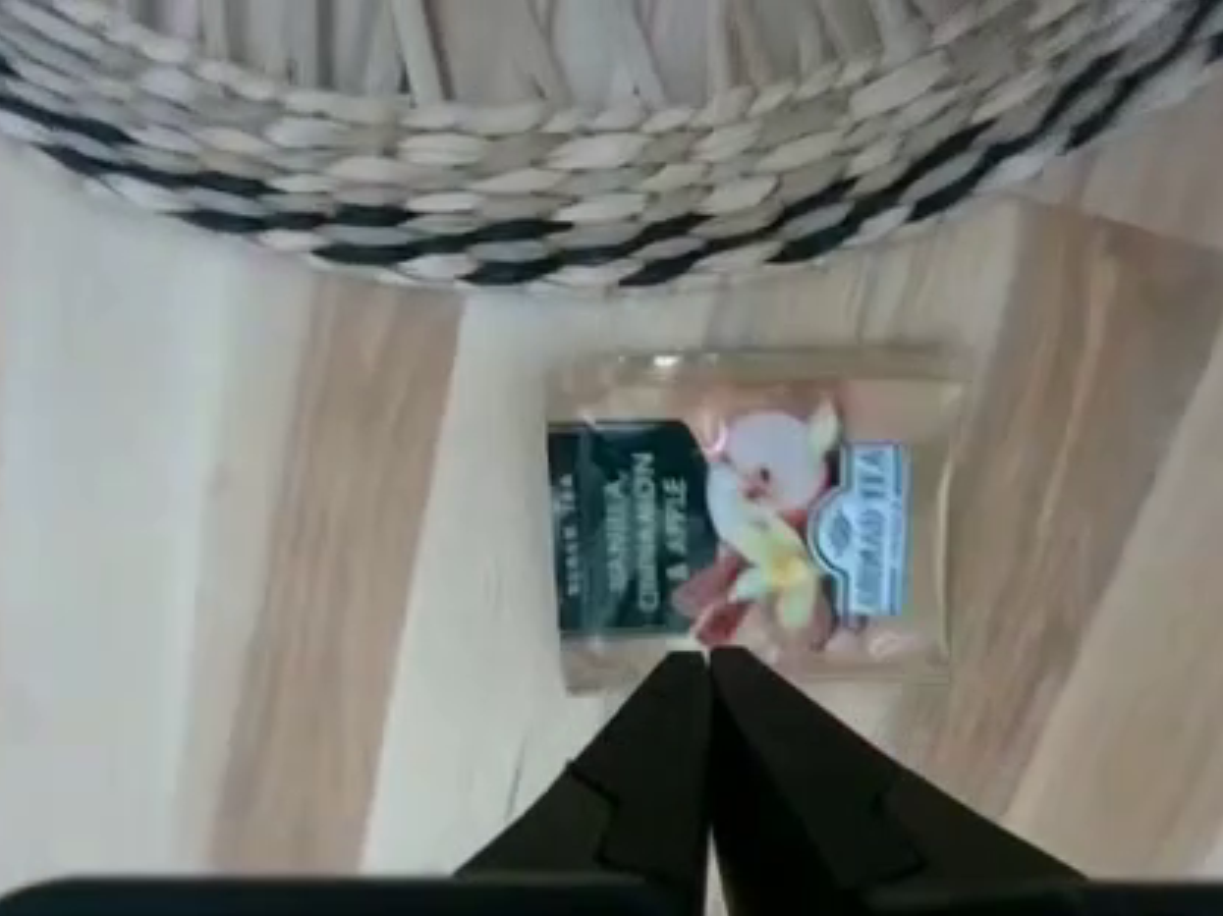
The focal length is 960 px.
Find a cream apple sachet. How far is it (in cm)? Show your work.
Position in the image: (747, 463)
Opposite edges: (553, 522), (945, 511)
Apparent size = √((945 - 553)² + (522 - 511)²) = 392 px
Real size ≈ 7.4 cm
Depth = focal length · real size / apparent size = 960 · 7.4 / 392 = 18.1 cm
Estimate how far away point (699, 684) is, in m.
0.094
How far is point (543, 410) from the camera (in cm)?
17.9
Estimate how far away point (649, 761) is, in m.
0.076
